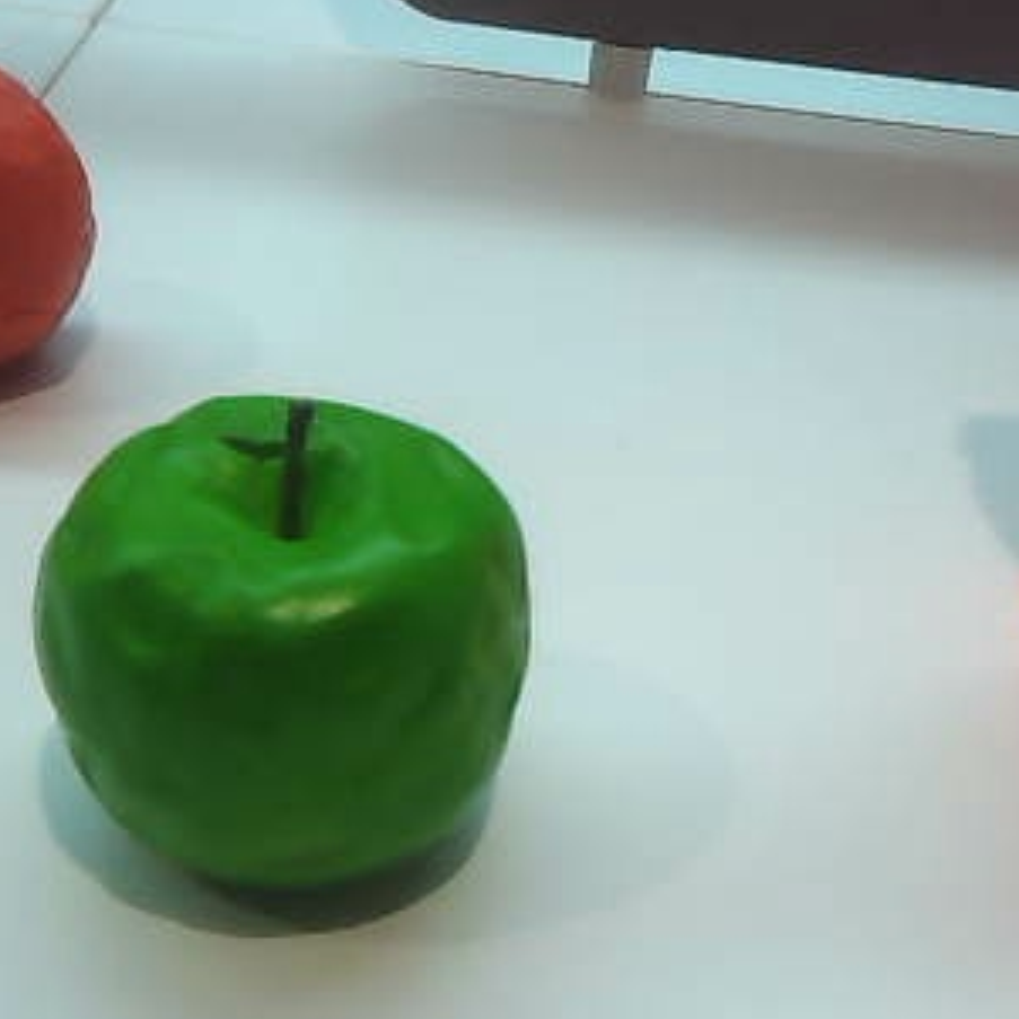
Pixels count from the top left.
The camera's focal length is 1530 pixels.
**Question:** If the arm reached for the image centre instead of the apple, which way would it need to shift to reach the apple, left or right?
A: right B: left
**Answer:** B

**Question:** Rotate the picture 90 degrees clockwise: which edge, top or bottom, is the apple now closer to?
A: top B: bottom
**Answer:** A

